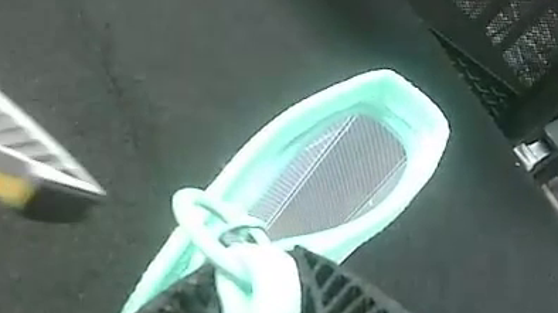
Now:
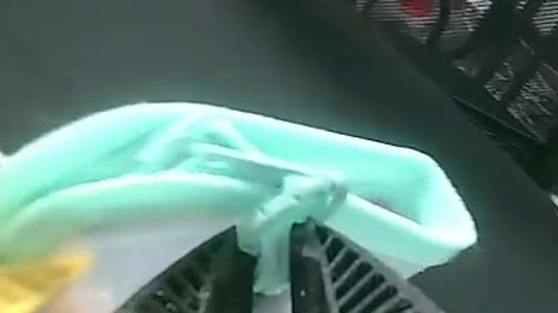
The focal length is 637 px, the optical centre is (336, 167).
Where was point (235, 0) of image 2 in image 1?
out of view
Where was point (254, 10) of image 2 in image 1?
out of view
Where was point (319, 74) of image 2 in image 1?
out of view
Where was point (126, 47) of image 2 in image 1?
out of view
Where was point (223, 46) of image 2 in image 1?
out of view
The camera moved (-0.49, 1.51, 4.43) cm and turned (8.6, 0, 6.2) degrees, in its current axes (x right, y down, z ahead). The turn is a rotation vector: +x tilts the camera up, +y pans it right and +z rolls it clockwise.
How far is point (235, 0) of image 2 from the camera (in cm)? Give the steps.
In image 1: out of view, so can't triangulate
Estimated depth: about 49.3 cm
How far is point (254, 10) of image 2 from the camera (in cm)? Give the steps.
In image 1: out of view, so can't triangulate
Estimated depth: about 49.3 cm
